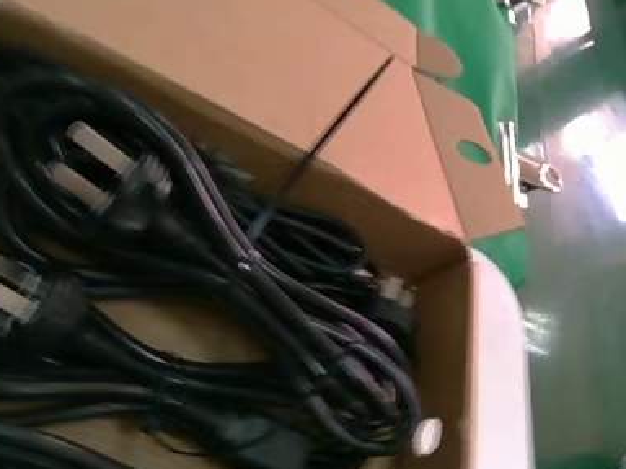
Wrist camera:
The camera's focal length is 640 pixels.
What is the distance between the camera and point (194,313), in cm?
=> 30.0
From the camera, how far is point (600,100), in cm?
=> 251.9
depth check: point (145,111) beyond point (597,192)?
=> No.
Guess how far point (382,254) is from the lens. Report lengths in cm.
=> 35.1
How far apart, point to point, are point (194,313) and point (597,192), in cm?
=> 219.8
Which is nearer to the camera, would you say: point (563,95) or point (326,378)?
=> point (326,378)
